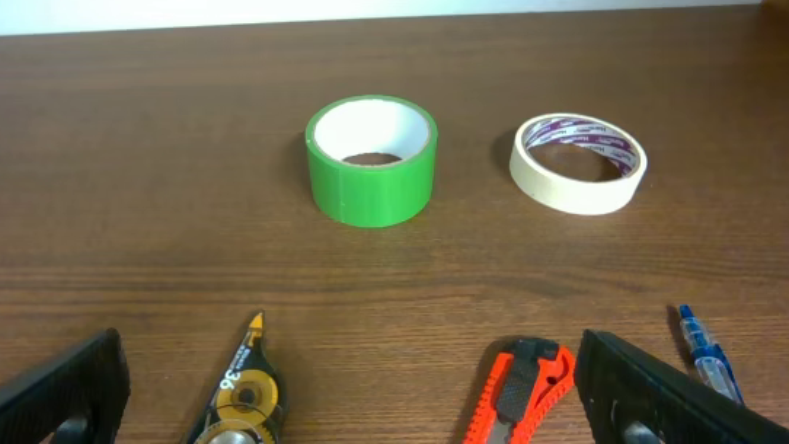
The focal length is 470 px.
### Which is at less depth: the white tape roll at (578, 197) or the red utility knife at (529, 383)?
The red utility knife.

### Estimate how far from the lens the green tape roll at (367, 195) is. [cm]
30.3 cm.

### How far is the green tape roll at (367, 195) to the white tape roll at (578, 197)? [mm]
144 mm.

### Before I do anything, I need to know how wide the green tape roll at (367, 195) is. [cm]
8.2 cm.

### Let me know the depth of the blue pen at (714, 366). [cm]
23.3 cm.

